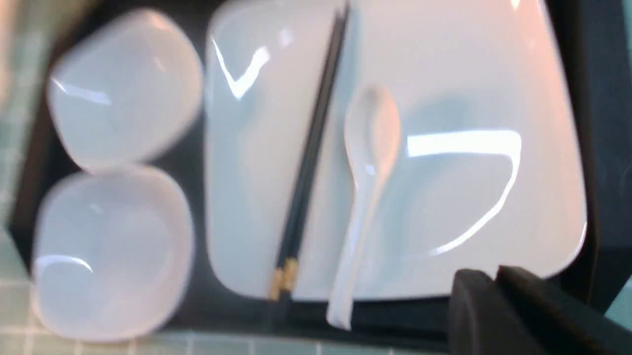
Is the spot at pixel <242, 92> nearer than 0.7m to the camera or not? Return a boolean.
true
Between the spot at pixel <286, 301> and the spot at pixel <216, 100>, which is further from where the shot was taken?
Probably the spot at pixel <216, 100>.
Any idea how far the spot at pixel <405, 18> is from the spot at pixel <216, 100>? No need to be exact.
Close to 0.16m.
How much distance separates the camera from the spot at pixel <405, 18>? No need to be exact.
Somewhere near 0.33m.
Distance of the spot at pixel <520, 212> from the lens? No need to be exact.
About 0.28m.
